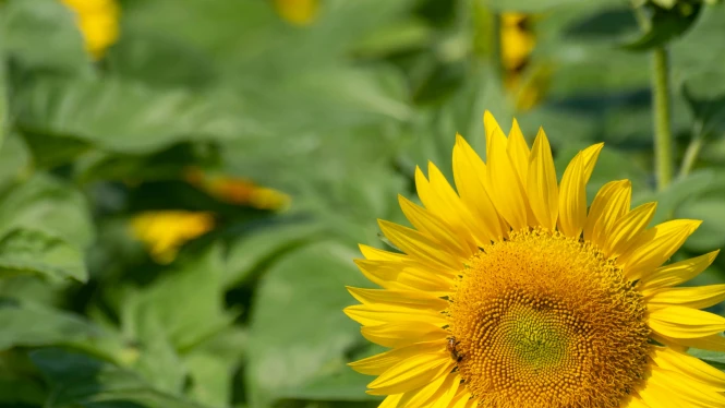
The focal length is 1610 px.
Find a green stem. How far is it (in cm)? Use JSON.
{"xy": [662, 117], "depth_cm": 95.2}
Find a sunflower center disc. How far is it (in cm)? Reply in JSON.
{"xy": [547, 330], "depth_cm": 75.1}
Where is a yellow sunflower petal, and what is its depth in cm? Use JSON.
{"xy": [506, 183], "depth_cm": 74.6}
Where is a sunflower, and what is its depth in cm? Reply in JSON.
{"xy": [539, 332], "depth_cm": 75.4}
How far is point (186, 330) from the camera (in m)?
1.156
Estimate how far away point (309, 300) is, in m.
1.078
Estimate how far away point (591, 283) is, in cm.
73.9
